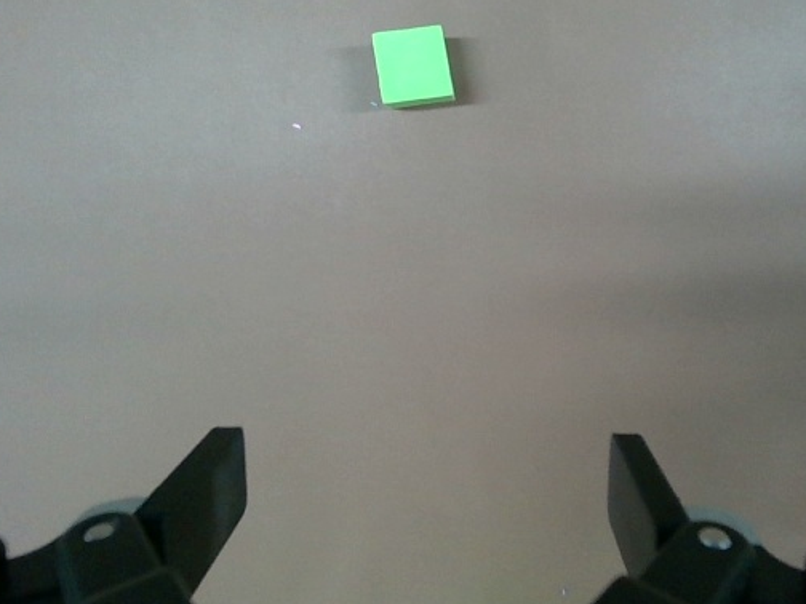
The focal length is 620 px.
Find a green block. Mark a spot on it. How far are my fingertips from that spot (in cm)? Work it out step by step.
Where the fingertips would meet: at (428, 464), depth ≈ 16.4 cm
Green block: at (414, 72), depth ≈ 51.7 cm
Ahead = object depth − fingertip depth = 51.7 − 16.4 = 35.3 cm
Right of the fingertips ≈ -3.3 cm
Down from the fingertips ≈ -19.4 cm
Straight-line distance = √(ahead² + right² + down²) = √(35.3² + (-3.3)² + (-19.4)²) = 40.4 cm
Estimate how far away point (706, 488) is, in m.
0.633
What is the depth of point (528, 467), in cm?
63.2
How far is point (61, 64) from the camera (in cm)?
57.9
